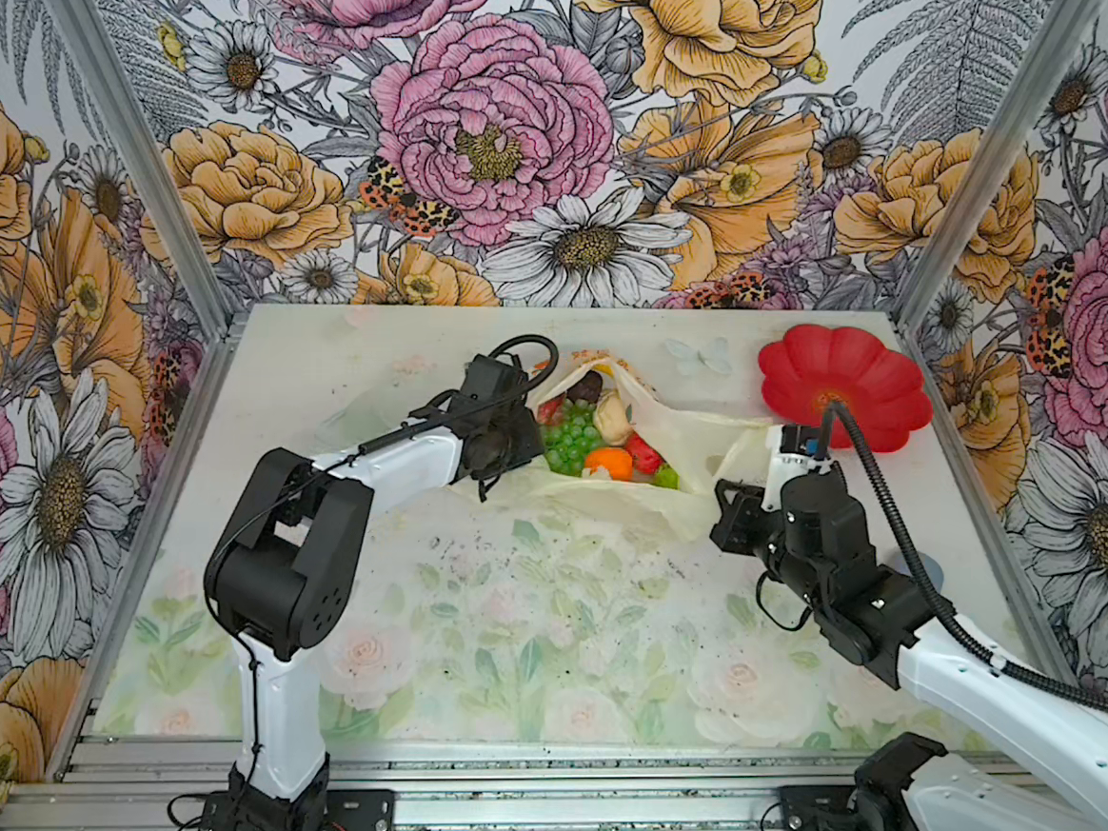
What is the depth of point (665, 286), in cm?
124.5
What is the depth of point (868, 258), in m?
1.196
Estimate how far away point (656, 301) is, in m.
1.272
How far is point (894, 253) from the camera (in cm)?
119.3
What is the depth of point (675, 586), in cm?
93.3
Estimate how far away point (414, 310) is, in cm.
126.5
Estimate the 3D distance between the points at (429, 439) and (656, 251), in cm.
63.6
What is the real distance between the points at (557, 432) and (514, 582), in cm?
21.5
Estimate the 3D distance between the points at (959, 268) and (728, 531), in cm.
70.9
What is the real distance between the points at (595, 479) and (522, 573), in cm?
17.2
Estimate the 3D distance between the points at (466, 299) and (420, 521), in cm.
42.9
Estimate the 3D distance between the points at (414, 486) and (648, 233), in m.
0.660
